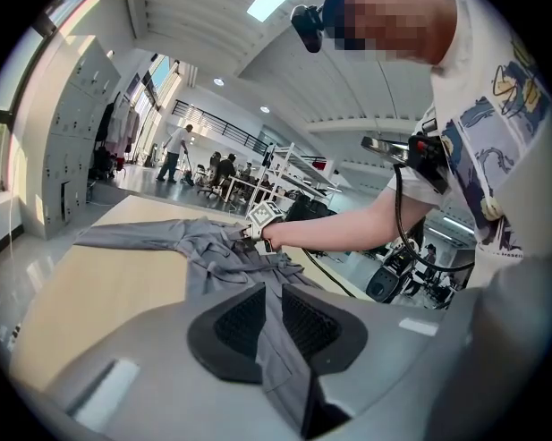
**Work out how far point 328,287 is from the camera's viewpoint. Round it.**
The camera is 50 cm from point 328,287.

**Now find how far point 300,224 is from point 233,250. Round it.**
Close to 26 cm.

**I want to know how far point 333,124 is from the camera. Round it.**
Around 227 cm.

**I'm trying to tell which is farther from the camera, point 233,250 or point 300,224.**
Farther: point 233,250

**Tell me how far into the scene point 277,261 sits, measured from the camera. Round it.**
Point 277,261 sits about 50 cm away.

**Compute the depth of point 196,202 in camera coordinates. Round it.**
I'd say 252 cm.

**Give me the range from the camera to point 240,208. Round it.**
Depth: 361 cm.

